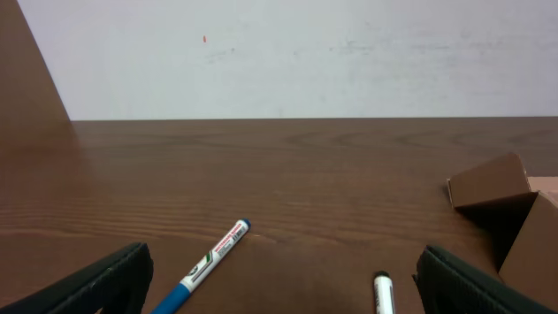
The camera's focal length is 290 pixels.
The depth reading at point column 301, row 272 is 288 mm.
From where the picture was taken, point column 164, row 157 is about 509 mm away.
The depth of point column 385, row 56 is 539 mm.
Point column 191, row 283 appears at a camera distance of 269 mm.
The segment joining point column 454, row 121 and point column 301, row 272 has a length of 474 mm.
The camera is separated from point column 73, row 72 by 625 mm.
